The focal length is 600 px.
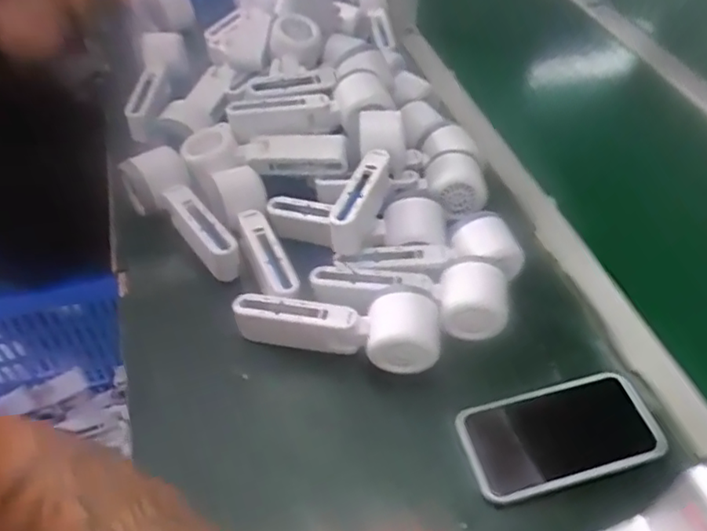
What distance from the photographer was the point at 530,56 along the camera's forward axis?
174.9 centimetres

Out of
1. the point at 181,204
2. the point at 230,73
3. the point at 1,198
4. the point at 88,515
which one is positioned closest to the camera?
the point at 88,515

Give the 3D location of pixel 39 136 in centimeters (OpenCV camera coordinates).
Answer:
(-36.3, -15.0, 72.3)

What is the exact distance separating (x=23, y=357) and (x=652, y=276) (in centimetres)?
95.2

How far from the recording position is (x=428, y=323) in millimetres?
472

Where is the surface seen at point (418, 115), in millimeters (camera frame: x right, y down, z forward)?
(69, -156, 629)

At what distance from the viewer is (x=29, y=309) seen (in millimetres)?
935

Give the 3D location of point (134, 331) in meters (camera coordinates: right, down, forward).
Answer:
(-0.195, 0.059, 0.553)

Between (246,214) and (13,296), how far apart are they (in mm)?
557

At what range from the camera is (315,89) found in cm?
60.8

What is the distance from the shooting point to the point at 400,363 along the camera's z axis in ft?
1.561

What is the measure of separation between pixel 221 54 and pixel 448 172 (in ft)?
0.998

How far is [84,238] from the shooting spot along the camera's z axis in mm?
922

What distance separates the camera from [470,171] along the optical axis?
577 millimetres

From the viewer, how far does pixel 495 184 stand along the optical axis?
1.938 feet

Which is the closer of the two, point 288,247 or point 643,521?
point 643,521

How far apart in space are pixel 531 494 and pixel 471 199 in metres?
0.276

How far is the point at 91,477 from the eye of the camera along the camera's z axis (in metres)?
0.300

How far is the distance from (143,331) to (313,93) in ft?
0.915

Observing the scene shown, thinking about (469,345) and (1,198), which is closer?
(469,345)

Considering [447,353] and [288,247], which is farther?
[288,247]

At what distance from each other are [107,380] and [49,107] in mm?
563

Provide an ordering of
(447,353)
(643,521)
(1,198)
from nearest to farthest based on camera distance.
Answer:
(643,521) → (447,353) → (1,198)
